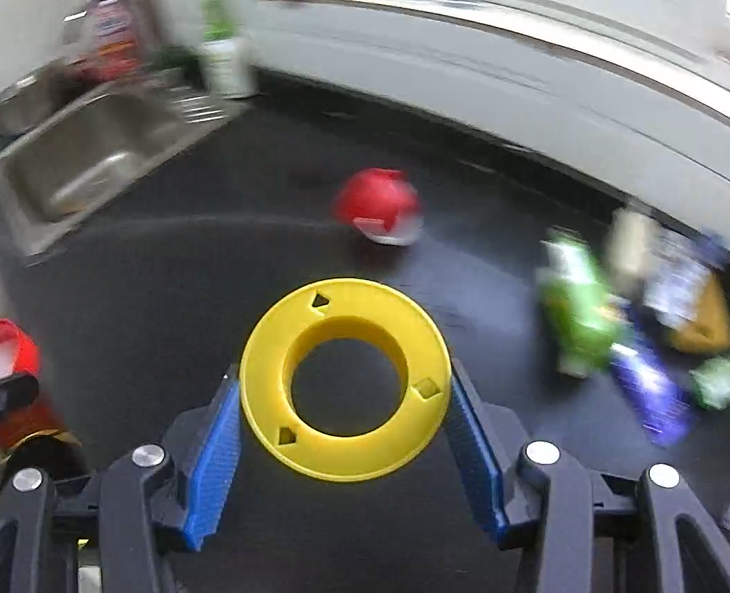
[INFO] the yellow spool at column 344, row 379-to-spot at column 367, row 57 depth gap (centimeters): 15
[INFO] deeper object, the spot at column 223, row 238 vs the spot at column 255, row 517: spot at column 223, row 238
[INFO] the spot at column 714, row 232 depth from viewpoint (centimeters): 34
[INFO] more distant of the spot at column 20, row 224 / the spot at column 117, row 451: spot at column 20, row 224
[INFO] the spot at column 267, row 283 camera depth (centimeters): 40
